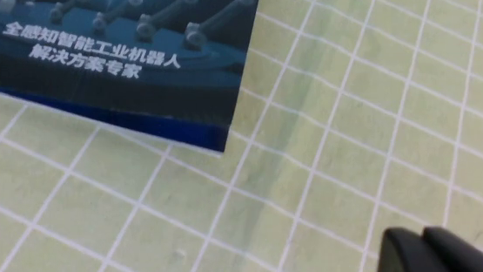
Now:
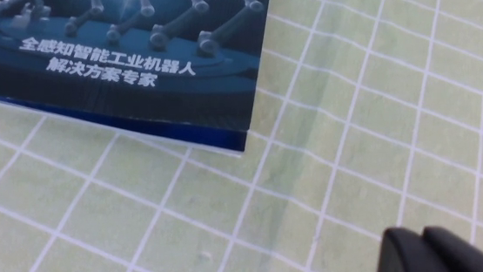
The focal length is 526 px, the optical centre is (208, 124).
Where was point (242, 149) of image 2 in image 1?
[222, 149]
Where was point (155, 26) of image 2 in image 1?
[142, 16]
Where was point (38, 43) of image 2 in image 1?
[22, 28]
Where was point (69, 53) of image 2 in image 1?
[53, 40]
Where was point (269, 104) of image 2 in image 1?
[252, 104]
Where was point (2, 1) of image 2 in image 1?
out of view
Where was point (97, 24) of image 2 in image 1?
[83, 12]
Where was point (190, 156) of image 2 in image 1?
[170, 153]
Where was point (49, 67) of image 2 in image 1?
[32, 54]
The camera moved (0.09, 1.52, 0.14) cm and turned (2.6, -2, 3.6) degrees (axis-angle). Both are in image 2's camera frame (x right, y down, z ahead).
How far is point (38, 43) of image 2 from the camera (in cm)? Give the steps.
Match in image 1: (22, 28)
Lens distortion: small
Corrected for the turn = (22, 28) rotated by (-2.6, 2, -3.6) degrees = (39, 64)
Shift in y = 64 - 43 = 21 px
Pixels from centre = 64 - 124 = -60 px
Depth = (focal length × move down - pixels from centre × move ahead) / shift = (526 × 1.52 - (-60) × 0.14) / 21 = (799.52 - (-8.4)) / 21 = 807.92 / 21 = 38.5 cm
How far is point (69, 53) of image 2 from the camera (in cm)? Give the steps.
Match in image 1: (53, 40)
Lens distortion: small
Corrected for the turn = (53, 40) rotated by (-2.6, 2, -3.6) degrees = (69, 74)
Shift in y = 74 - 53 = 21 px
Pixels from centre = 74 - 124 = -50 px
Depth = (focal length × move down - pixels from centre × move ahead) / shift = (526 × 1.52 - (-50) × 0.14) / 21 = (799.52 - (-7)) / 21 = 806.52 / 21 = 38.4 cm
